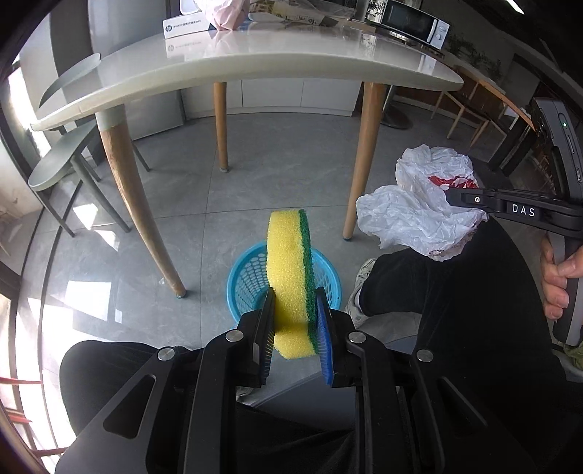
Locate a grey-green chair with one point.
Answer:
(58,168)

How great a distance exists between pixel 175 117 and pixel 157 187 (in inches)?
22.01

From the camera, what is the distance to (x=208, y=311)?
0.689m

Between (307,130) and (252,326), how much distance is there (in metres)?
1.379

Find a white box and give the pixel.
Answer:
(186,26)

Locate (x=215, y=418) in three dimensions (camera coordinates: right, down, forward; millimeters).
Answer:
(-20, 44, 40)

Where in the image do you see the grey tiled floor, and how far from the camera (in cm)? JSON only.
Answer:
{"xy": [175, 197], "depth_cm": 91.8}

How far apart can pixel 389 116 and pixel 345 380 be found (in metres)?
1.936

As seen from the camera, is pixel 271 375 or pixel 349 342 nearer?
pixel 349 342

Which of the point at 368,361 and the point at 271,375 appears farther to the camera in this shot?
the point at 271,375

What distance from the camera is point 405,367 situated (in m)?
0.065

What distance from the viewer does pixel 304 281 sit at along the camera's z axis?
118 millimetres

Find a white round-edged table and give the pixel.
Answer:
(254, 61)

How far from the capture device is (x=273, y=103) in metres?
1.270

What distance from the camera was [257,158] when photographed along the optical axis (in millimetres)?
1084

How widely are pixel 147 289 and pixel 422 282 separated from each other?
0.866m

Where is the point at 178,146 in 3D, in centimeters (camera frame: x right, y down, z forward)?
(-68.6, -55.5, 110.6)

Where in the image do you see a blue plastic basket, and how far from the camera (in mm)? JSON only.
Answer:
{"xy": [247, 280], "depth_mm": 600}

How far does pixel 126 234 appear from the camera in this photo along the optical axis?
796 mm

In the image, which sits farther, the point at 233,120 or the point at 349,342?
the point at 233,120

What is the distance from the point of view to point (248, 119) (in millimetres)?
1289

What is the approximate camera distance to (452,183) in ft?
0.591
